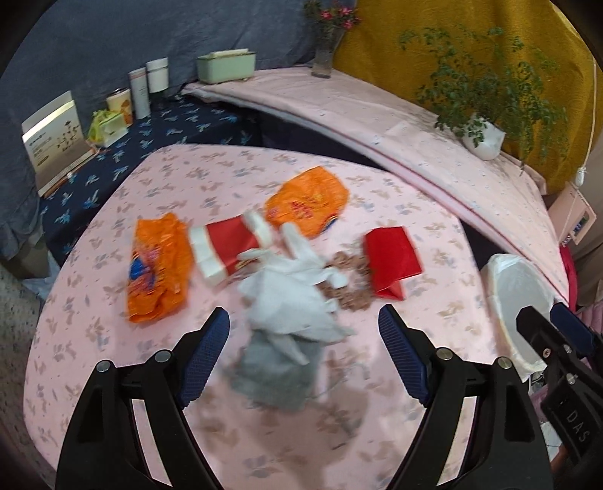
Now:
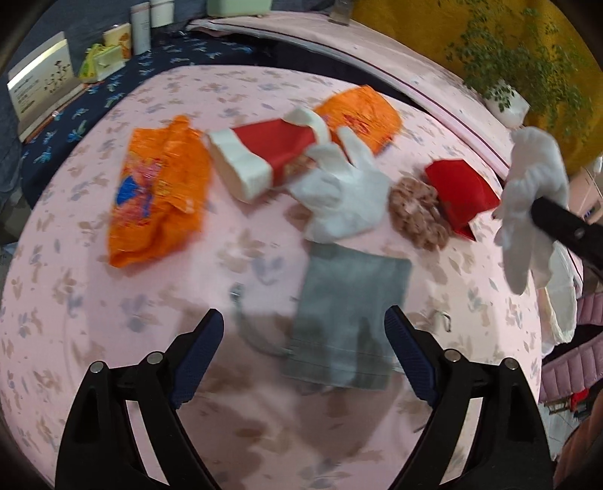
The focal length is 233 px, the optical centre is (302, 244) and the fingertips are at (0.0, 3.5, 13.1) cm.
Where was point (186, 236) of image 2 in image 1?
[177, 305]
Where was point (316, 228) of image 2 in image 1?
[254, 313]
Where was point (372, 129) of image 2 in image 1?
[316, 211]
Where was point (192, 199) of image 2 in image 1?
[179, 282]
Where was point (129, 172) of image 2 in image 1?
[137, 254]
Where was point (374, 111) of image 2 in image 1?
[323, 190]
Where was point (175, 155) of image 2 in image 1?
[168, 245]
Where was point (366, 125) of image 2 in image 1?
[310, 209]
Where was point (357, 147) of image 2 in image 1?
[295, 237]
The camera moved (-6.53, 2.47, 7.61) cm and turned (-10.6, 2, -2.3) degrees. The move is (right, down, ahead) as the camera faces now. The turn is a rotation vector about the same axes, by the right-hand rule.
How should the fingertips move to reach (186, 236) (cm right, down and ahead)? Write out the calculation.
Match in image 1: (177, 305)
Lens distortion: too large to triangulate
Depth by eye ~ 13.9 cm
Right of the camera ~ -7.6 cm
Down from the camera ~ -0.5 cm
Offset = (right, down, depth) - fingertips = (-7.6, -0.5, 13.9) - (0.0, 3.5, 13.1) = (-7.6, -4.0, 0.8) cm
Would the fingertips close on that exact spot? no
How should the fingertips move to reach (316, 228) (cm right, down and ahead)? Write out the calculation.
Match in image 1: (254, 313)
Lens distortion: small
Without the rotation = (254, 313) rotated by (10.6, -2, 2.3) degrees = (245, 266)
Disparity in x = 245 - 316 = -71 px
Pixels from centre = 245 - 302 = -57 px
Depth = (focal length * move right - pixels from centre * move ahead) / disparity = (233 * (-6.53) - (-57) * 7.61) / (-71) = (-1521.49 - (-433.77)) / (-71) = -1087.72 / (-71) = 15.3 cm
Right of the camera = (x - centre x) * depth / focal length = (316 - 302) * 15.3 / 233 = 0.9 cm
Down from the camera = (y - centre y) * depth / focal length = (228 - 244) * 15.3 / 233 = -1.1 cm
Offset = (right, down, depth) - fingertips = (0.9, -1.1, 15.3) - (0.0, 3.5, 13.1) = (0.9, -4.6, 2.2) cm
Would the fingertips close on that exact spot? no
